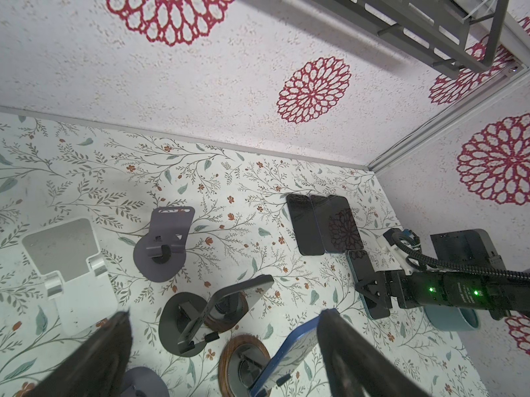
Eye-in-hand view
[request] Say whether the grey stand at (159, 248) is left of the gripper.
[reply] yes
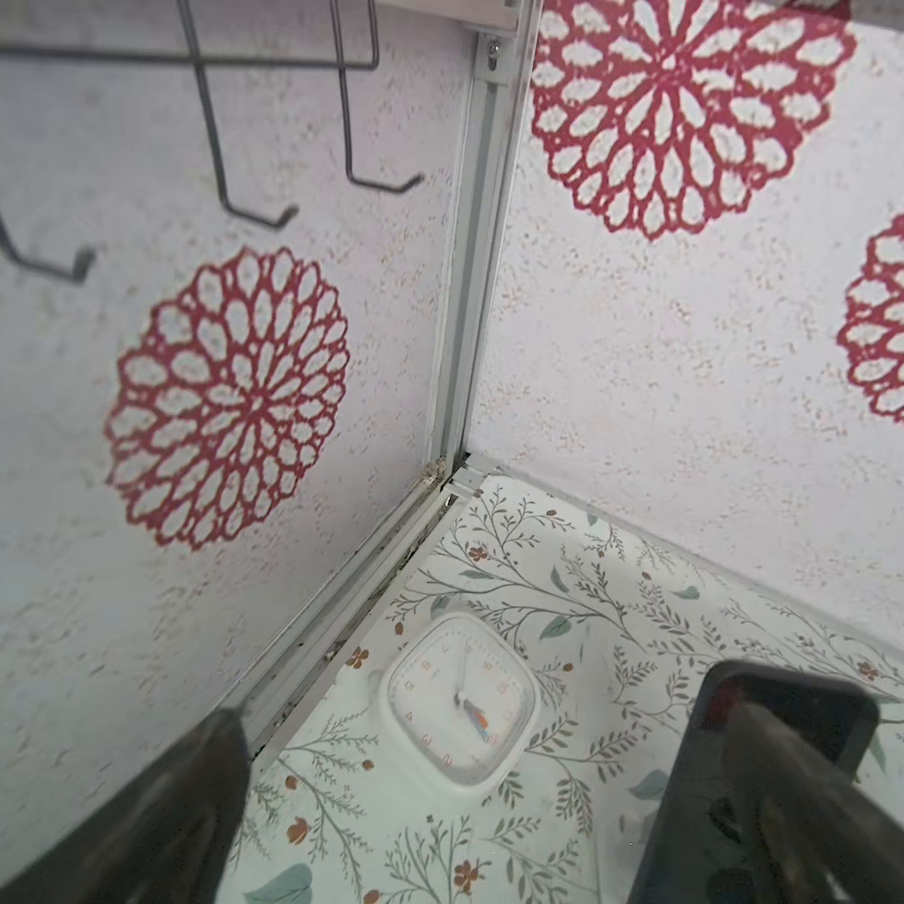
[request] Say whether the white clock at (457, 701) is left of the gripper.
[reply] yes
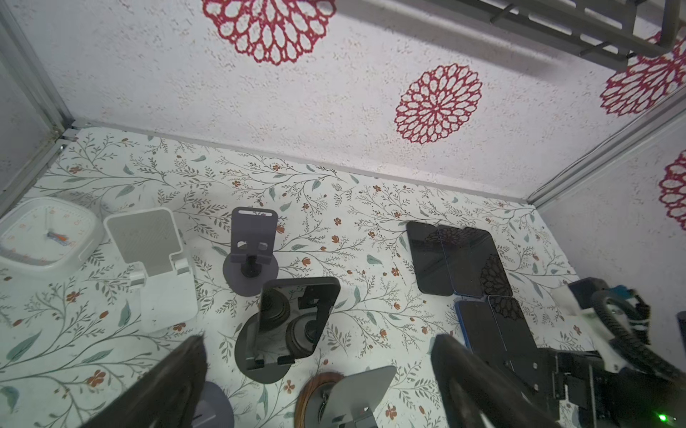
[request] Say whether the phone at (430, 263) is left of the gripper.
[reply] no
